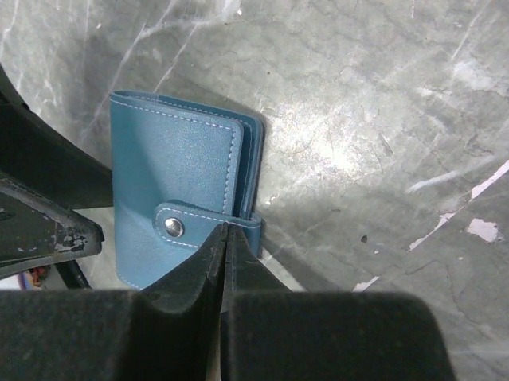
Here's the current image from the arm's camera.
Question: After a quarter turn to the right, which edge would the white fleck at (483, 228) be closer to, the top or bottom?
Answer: Bottom

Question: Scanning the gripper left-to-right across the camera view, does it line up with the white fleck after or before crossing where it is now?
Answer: After

